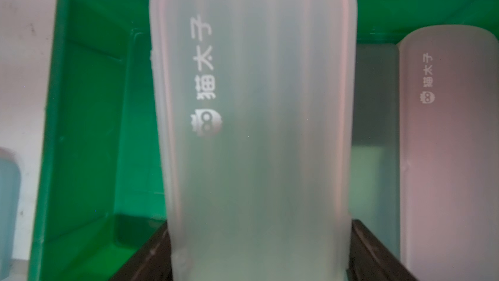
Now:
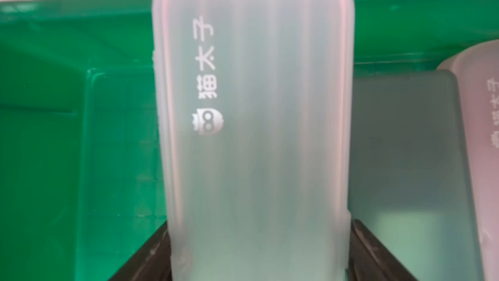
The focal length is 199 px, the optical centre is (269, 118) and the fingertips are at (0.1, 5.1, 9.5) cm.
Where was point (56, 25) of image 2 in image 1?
out of view
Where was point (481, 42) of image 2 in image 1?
[423, 26]
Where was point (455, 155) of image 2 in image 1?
[392, 106]
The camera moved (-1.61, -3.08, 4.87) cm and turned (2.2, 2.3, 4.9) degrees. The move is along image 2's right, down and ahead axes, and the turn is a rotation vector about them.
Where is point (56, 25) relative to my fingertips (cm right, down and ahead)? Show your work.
In image 1: out of view, so can't triangulate
Estimated depth ~ 10.6 cm
Right of the camera ~ -11.4 cm
Down from the camera ~ -4.6 cm
From the fingertips = (right, down, depth) - fingertips = (-11.4, -4.6, 10.6) - (0.1, 5.1, 9.5) = (-11.5, -9.7, 1.1) cm
Between the fingers? no
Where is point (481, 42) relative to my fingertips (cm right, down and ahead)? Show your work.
In image 1: (423, 26)
Lens distortion: small
Corrected for the turn = (423, 26) rotated by (-2.2, -2.3, -4.9) degrees = (400, 26)
Shift in x = 400 - 481 = -81 px
Pixels from centre = 400 - 269 = 131 px
Depth = (focal length * move right - pixels from centre * move ahead) / shift = (199 * (-1.61) - 131 * 4.87) / (-81) = (-320.39 - 637.97) / (-81) = -958.36 / (-81) = 11.8 cm
Right of the camera ~ 12.6 cm
Down from the camera ~ -4.3 cm
From the fingertips = (right, down, depth) - fingertips = (12.6, -4.3, 11.8) - (0.1, 5.1, 9.5) = (12.5, -9.4, 2.3) cm
Between the fingers? no
